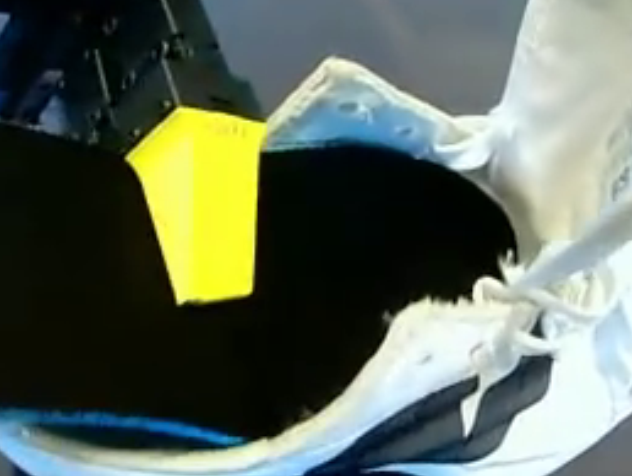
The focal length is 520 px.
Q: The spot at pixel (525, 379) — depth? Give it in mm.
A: 142 millimetres, roughly.
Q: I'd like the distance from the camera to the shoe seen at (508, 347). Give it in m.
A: It's about 0.112 metres away.
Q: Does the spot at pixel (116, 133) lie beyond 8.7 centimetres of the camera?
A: Yes.
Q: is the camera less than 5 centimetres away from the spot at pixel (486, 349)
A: No.
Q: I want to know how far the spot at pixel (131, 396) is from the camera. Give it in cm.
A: Maybe 8.6 centimetres.
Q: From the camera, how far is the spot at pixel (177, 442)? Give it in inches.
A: 4.1 inches.
